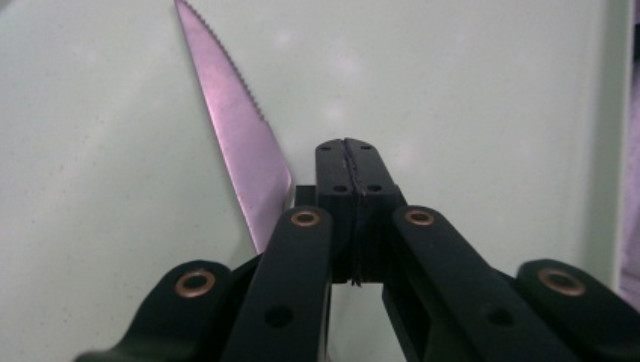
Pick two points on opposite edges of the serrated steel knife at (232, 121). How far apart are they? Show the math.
True size ≈ 2.0 cm
Opposite edges: (213, 128), (261, 112)
Size in the image = sqrt((261 - 213)^2 + (128 - 112)^2) = 51 px
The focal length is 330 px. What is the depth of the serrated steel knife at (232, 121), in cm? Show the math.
Depth = focal length * true size / size in the image = 330 * 2.0 / 51 = 12.9 cm
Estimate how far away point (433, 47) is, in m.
0.16
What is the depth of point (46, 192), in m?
0.11
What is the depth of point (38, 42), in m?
0.13
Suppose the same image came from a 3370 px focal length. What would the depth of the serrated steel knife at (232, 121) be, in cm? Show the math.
Depth = focal length * true size / size in the image = 3370 * 2.0 / 51 = 132.2 cm
